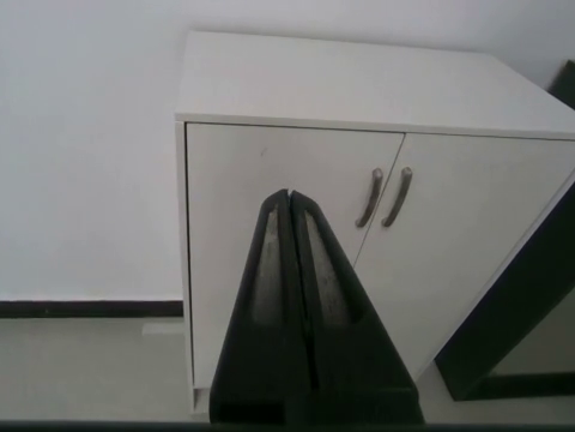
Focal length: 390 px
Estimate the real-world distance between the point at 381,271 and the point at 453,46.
35.0 cm
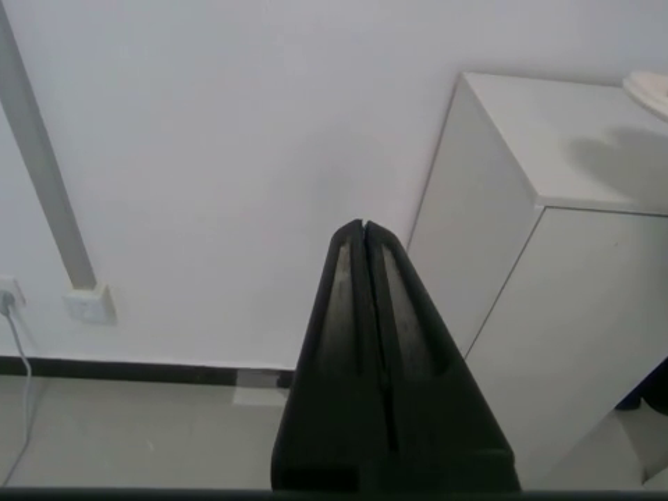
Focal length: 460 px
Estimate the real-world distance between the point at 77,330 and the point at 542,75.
79.0 cm
